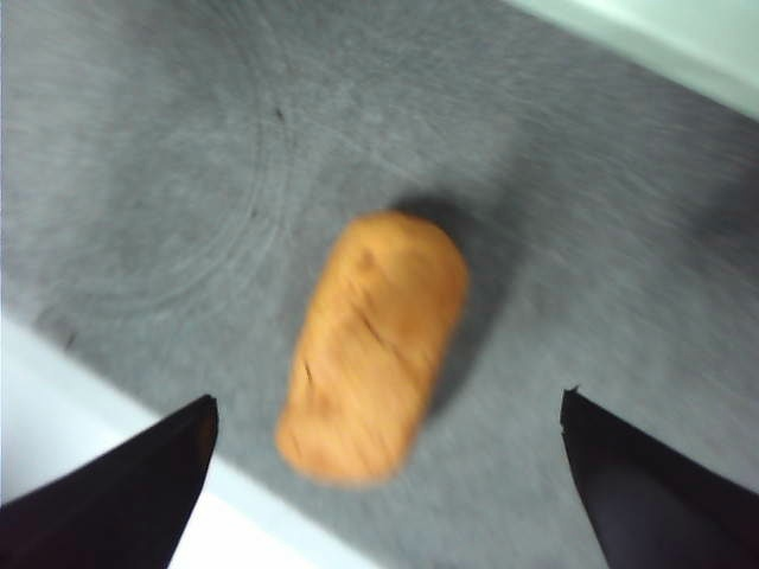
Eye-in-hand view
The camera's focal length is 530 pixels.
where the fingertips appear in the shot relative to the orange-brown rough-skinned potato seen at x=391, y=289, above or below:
below
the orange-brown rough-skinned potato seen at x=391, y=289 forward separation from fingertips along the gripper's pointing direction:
4.6 cm
